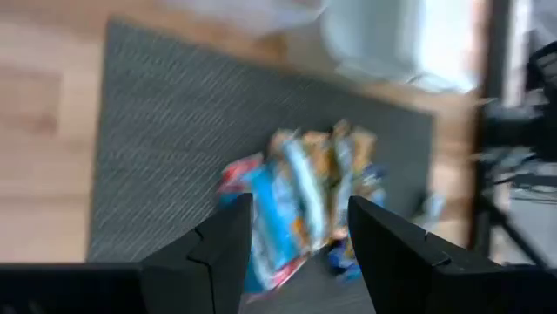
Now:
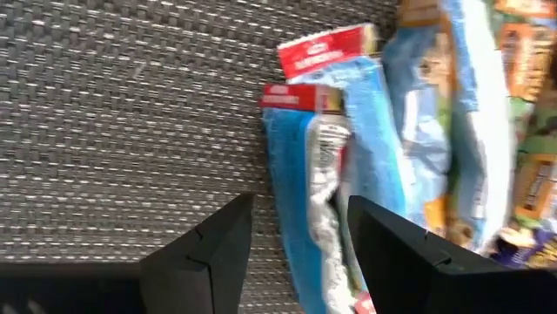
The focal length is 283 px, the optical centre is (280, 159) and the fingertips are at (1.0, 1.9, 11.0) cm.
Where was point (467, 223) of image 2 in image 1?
[310, 228]
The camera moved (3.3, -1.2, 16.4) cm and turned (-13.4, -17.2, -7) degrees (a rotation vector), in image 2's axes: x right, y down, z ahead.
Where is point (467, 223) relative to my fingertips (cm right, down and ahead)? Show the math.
Same point in image 1: (310, 228)
Lens distortion: small
Without the rotation = (310, 228) rotated by (13.4, 17.2, 7) degrees = (394, 171)
Shift in x = 394 - 467 = -73 px
Pixels from centre = 394 - 280 = 114 px
Depth = (focal length * move right - pixels from centre * move ahead) / shift = (283 * 3.3 - 114 * 16.4) / (-73) = (933.9 - 1869.6) / (-73) = -935.7 / (-73) = 12.8 cm
Right of the camera = (x - centre x) * depth / focal length = (467 - 280) * 12.8 / 283 = 8.5 cm
Down from the camera = (y - centre y) * depth / focal length = (223 - 159) * 12.8 / 283 = 2.9 cm
Offset = (right, down, depth) - fingertips = (8.5, 2.9, 12.8) - (1.0, 1.9, 11.0) = (7.5, 1.0, 1.8) cm
Would closing now pinch that exact spot? no
